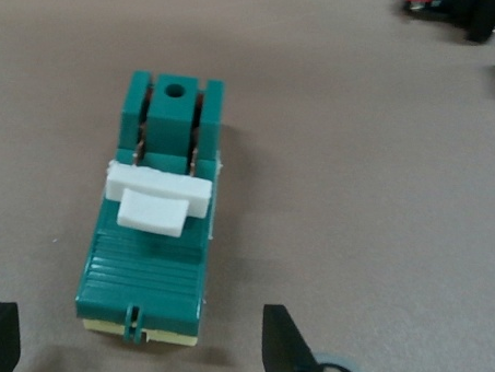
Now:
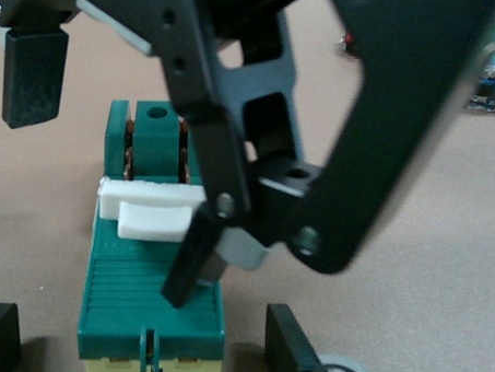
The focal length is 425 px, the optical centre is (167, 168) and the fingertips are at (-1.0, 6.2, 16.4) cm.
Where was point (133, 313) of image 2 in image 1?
[124, 290]
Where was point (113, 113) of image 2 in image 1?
[132, 85]
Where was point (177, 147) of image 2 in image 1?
[189, 129]
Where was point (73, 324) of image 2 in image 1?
[77, 282]
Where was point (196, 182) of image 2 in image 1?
[201, 167]
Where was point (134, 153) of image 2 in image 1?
[148, 131]
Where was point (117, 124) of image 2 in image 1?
[134, 99]
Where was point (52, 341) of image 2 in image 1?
[59, 291]
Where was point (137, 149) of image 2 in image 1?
[150, 128]
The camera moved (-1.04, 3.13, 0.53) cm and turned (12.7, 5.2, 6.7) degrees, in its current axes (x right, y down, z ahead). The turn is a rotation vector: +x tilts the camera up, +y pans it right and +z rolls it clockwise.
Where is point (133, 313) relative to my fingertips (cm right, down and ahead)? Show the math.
Same point in image 1: (124, 290)
Lens distortion: small
Corrected for the turn = (124, 290) rotated by (-12.7, -5.2, -6.7) degrees = (100, 410)
Disparity in y = 410 − 313 = 97 px
Pixels from centre = 410 − 168 = 242 px
Depth = (focal length × move down − pixels from centre × move ahead) ÷ disparity = (425 × 3.13 − 242 × 0.53) ÷ 97 = (1330.25 − 128.26) ÷ 97 = 1201.99 ÷ 97 = 12.4 cm
Right of the camera = (x − centre x) × depth ÷ focal length = (133 − 167) × 12.4 ÷ 425 = -1.0 cm
Down from the camera = (y − centre y) × depth ÷ focal length = (313 − 168) × 12.4 ÷ 425 = 4.2 cm
From the fingertips = (right, down, depth) − fingertips = (-1.0, 4.2, 12.4) − (-1.0, 6.2, 16.4) = (0.0, -2.0, -4.0) cm
If I closed now, would that point be between the fingertips? no
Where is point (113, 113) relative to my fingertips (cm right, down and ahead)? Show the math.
Same point in image 1: (132, 85)
Lens distortion: small
Corrected for the turn = (132, 85) rotated by (-12.7, -5.2, -6.7) degrees = (90, 187)
Disparity in y = 187 − 113 = 74 px
Pixels from centre = 187 − 168 = 19 px
Depth = (focal length × move down − pixels from centre × move ahead) ÷ disparity = (425 × 3.13 − 19 × 0.53) ÷ 74 = (1330.25 − 10.07) ÷ 74 = 1320.18 ÷ 74 = 17.8 cm
Right of the camera = (x − centre x) × depth ÷ focal length = (113 − 167) × 17.8 ÷ 425 = -2.3 cm
Down from the camera = (y − centre y) × depth ÷ focal length = (113 − 168) × 17.8 ÷ 425 = -2.3 cm
From the fingertips = (right, down, depth) − fingertips = (-2.3, -2.3, 17.8) − (-1.0, 6.2, 16.4) = (-1.3, -8.5, 1.4) cm
If I closed now, would that point be between the fingertips? no
